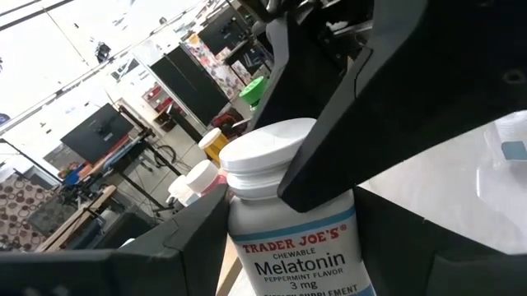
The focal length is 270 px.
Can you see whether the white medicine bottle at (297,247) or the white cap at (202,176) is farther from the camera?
The white cap
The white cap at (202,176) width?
Approx. 3.6cm
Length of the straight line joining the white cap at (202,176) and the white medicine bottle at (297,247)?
Approx. 22.3cm
